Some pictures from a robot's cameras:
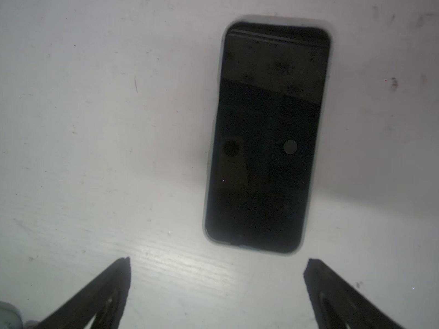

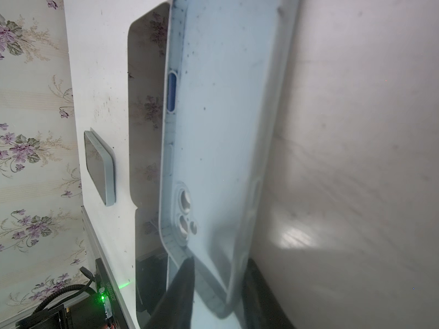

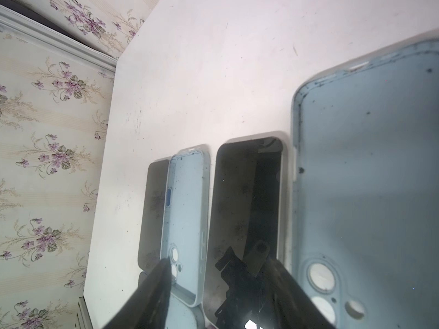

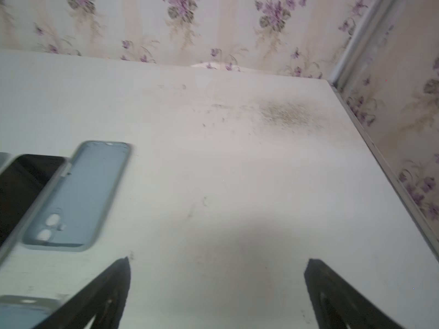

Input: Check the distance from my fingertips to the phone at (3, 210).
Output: approx. 274 millimeters
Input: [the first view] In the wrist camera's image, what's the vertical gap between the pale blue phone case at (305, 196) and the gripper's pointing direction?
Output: up 7 millimeters
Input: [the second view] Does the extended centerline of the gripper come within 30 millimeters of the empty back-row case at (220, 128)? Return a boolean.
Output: false
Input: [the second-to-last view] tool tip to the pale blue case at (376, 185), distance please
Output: approx. 95 millimeters
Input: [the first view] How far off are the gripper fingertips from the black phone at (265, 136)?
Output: approx. 87 millimeters
